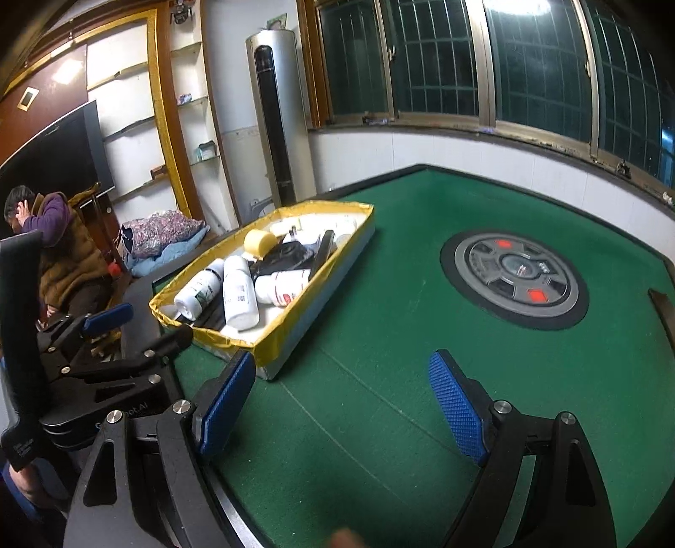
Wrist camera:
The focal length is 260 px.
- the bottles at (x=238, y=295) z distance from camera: 22.5 centimetres
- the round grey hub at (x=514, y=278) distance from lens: 26.0 centimetres
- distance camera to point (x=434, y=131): 116.1 centimetres
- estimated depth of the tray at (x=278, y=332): 17.8 centimetres
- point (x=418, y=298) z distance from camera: 25.6 centimetres
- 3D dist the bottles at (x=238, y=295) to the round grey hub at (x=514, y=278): 30.5 centimetres
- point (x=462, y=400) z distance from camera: 7.8 centimetres
